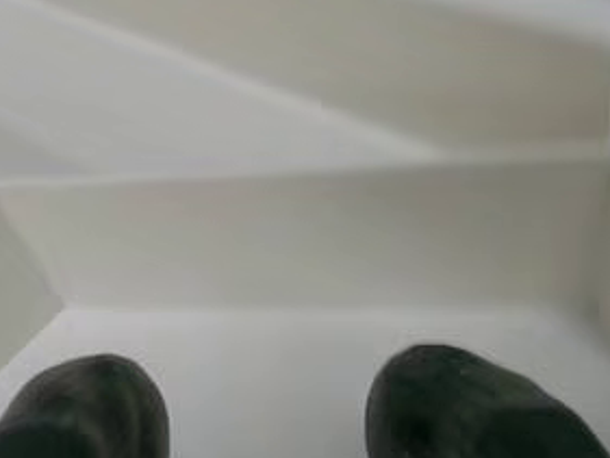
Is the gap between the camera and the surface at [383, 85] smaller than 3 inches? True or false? False
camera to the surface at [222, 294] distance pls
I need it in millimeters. 137 millimeters or so.
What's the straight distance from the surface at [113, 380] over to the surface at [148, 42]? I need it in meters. That's roughly 0.111 meters.
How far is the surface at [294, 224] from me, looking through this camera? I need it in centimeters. It's roughly 12.6 centimeters from the lens.
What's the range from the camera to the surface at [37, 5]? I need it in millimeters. 200 millimeters from the camera.
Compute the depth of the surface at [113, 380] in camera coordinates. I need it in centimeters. Roughly 8.5 centimeters from the viewpoint.
